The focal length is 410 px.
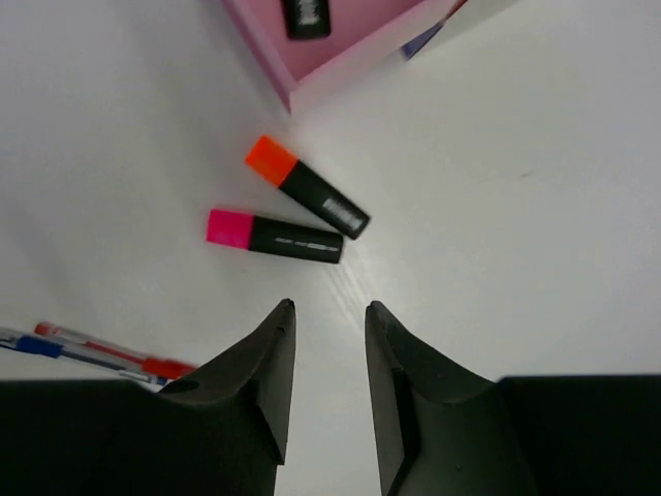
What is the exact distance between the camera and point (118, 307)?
0.317 meters

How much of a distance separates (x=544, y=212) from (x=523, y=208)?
0.021 meters

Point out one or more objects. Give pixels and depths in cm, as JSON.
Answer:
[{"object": "orange highlighter", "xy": [307, 188], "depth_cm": 30.6}, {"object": "pink highlighter", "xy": [274, 235], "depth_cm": 30.9}]

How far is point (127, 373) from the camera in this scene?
1.048ft

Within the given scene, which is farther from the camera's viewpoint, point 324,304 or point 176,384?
point 324,304

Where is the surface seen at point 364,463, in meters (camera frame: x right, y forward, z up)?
(0.024, 0.366, -0.191)

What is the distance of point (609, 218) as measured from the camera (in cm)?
35.7

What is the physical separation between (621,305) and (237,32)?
404 millimetres

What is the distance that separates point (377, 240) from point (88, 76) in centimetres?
24.6

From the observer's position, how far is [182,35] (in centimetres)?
29.2

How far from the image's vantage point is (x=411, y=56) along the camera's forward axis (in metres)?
0.310

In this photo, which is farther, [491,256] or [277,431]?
[491,256]

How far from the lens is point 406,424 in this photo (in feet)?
0.261

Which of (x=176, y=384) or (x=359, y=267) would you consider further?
(x=359, y=267)

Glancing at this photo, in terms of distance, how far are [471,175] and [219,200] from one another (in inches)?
8.04

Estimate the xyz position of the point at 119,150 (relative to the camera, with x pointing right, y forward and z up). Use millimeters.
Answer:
(-162, 299, 76)

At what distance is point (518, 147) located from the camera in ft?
1.103

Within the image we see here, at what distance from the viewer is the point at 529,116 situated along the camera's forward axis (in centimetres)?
33.3
